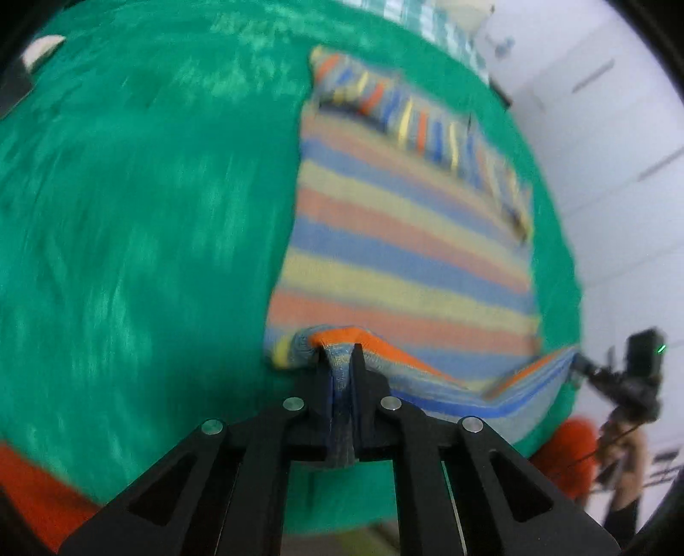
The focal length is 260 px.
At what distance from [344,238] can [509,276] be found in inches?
9.44

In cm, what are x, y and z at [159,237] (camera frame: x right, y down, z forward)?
(-11.8, -3.0, 14.3)

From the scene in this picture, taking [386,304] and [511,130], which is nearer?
[386,304]

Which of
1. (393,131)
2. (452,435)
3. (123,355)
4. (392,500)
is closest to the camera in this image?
(452,435)

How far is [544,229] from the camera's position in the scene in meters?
0.42

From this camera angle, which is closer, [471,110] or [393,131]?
[393,131]

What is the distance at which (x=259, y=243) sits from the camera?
0.17m

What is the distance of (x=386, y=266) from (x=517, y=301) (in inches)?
8.47

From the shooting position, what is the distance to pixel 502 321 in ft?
0.85

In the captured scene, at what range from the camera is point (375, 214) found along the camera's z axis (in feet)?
0.72

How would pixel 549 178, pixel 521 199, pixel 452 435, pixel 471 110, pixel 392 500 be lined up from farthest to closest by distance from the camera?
pixel 549 178, pixel 471 110, pixel 521 199, pixel 392 500, pixel 452 435

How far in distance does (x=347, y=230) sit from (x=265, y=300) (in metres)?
0.08

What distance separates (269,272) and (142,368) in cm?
10.5

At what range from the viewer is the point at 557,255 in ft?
1.39

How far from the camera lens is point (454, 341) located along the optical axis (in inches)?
8.62

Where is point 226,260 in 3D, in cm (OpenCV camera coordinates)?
(-7.2, -1.5, 16.0)

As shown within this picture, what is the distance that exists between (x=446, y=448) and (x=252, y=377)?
0.12 metres

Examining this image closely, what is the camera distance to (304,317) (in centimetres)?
17.0

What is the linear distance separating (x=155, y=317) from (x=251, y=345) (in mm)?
64

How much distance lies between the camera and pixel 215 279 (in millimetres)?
154

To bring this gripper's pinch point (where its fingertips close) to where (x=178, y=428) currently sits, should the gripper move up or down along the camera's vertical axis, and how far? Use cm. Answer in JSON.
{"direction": "down", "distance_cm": 5.3}

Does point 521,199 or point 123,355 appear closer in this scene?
point 123,355

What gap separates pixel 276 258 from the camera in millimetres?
175

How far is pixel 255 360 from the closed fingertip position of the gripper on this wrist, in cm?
5.6

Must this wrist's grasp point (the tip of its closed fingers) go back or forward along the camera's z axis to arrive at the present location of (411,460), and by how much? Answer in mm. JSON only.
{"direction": "back", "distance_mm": 80}

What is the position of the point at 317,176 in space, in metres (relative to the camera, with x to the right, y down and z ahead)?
(-0.016, -0.088, 0.205)

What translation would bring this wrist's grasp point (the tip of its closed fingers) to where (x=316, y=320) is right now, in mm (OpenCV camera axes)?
(-13, -10, 42)
